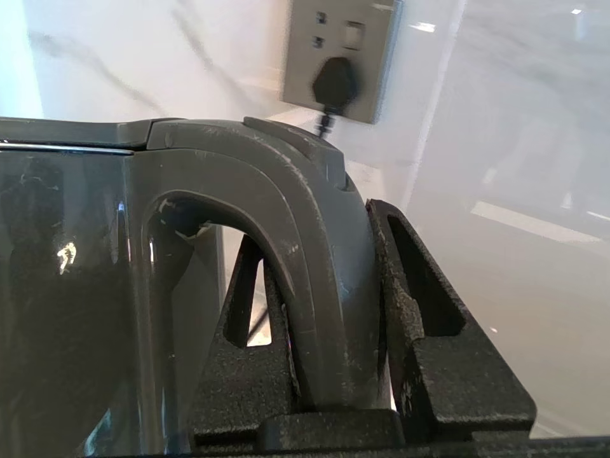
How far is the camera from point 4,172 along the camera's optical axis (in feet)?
0.36

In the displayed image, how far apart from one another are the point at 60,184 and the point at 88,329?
4.1cm

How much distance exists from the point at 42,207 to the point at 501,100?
269 millimetres

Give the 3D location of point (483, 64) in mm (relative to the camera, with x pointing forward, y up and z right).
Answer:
(267, 107, 117)

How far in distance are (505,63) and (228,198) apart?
24.0 centimetres

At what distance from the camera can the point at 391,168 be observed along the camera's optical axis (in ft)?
1.06

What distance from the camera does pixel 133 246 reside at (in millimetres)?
111

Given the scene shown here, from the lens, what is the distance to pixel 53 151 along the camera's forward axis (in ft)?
0.36

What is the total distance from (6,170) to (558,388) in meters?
0.38

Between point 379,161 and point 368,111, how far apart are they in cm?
4.0

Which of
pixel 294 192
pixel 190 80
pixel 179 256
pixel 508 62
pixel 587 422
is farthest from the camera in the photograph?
pixel 190 80

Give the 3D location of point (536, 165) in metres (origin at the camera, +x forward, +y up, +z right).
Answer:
(0.274, 0.043, 0.155)

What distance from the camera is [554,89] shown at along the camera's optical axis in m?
0.25

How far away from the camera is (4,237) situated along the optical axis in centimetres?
10.9

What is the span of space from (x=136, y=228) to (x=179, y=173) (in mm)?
21

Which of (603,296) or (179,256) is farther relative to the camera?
(603,296)

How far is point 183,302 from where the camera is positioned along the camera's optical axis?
12.2cm

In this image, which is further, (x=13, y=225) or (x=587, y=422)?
(x=587, y=422)

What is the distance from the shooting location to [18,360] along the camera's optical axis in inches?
4.49

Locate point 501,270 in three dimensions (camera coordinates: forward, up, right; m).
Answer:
(0.311, -0.031, 0.149)

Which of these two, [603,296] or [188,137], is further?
[603,296]

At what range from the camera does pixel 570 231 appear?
27.8 centimetres

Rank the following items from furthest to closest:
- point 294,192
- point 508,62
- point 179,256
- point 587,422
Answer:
1. point 587,422
2. point 508,62
3. point 179,256
4. point 294,192
